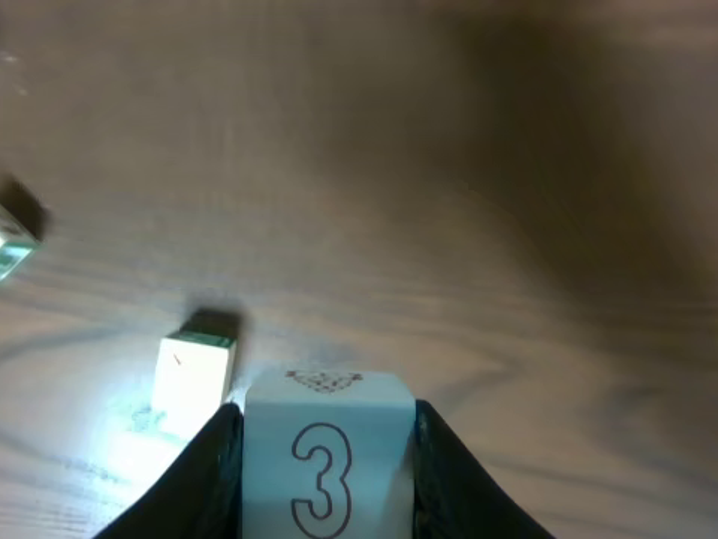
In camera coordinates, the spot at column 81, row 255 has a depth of 0.231 meters.
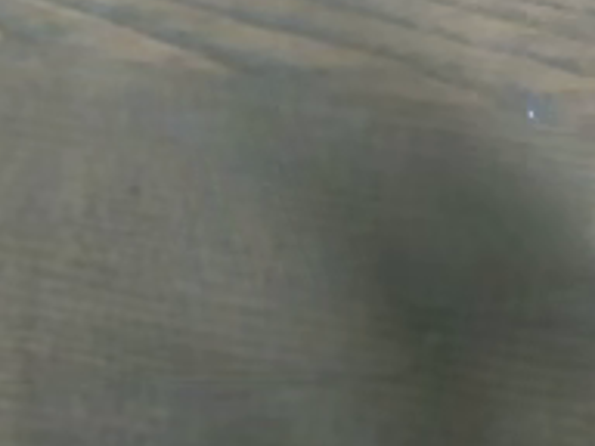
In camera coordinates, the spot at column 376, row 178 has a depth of 0.314 meters.
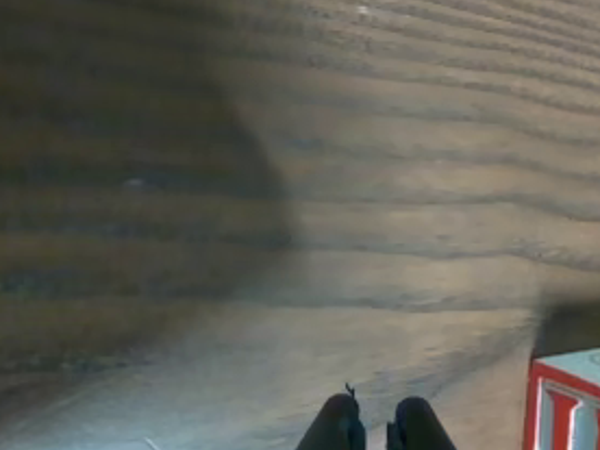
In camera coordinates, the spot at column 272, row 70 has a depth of 0.119 meters.
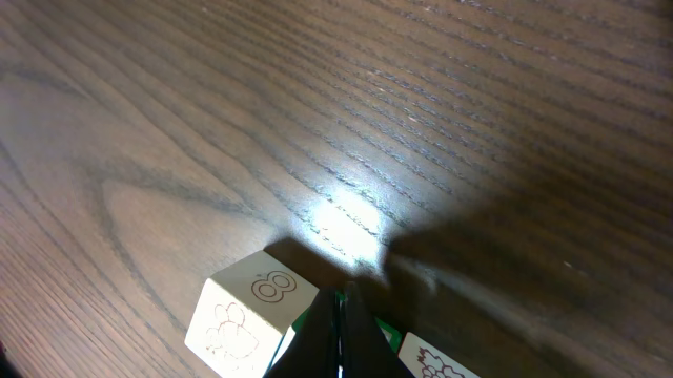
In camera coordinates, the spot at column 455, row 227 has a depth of 0.103 meters.
